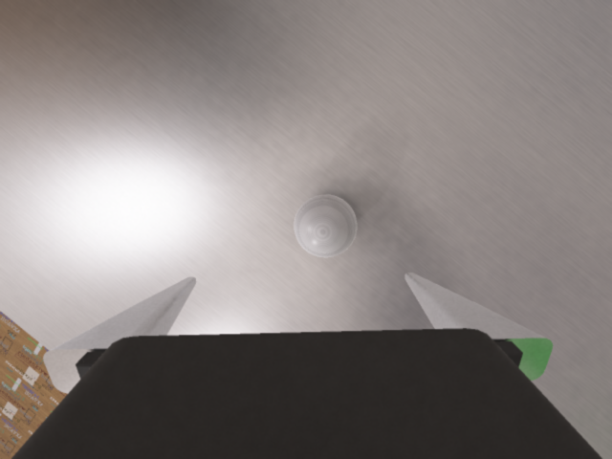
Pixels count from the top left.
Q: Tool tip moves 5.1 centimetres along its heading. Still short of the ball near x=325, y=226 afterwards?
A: yes
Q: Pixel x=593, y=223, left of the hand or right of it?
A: right
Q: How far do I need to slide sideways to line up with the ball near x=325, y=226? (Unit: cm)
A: 2.0 centimetres to the right
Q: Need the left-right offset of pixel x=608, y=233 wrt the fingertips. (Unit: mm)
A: 270 millimetres to the right
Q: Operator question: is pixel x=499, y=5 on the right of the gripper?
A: yes
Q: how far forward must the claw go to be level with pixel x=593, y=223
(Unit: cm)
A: 10.0 centimetres
